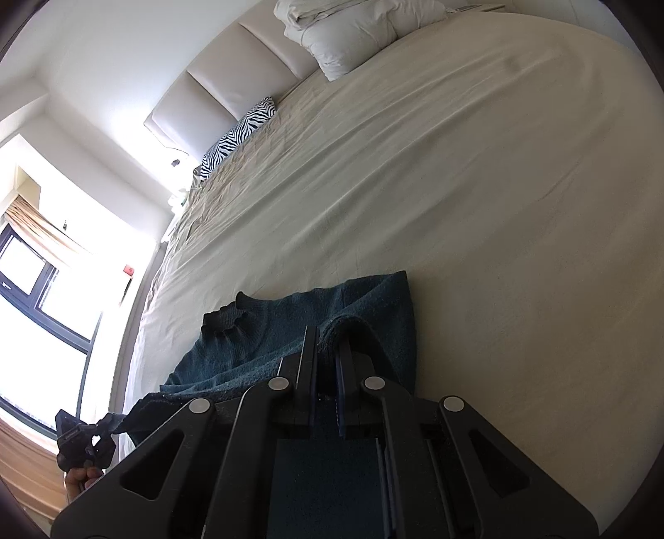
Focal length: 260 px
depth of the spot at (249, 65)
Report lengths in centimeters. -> Approximately 109.6 cm.
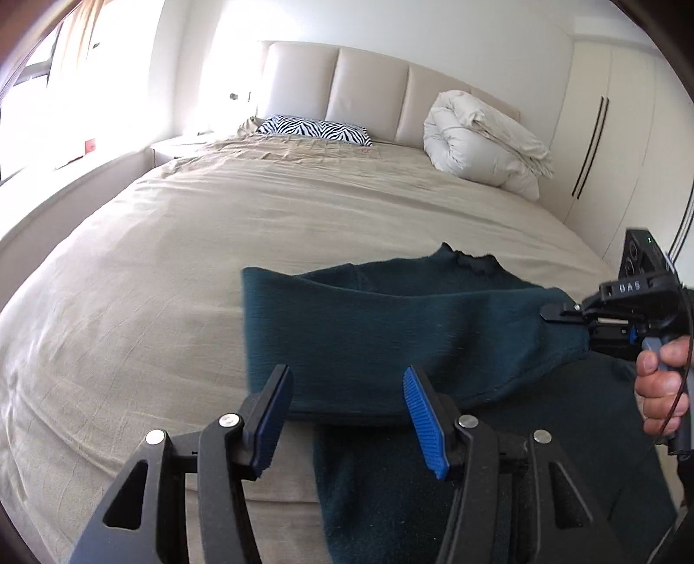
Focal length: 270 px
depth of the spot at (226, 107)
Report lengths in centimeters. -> Approximately 135.0 cm.
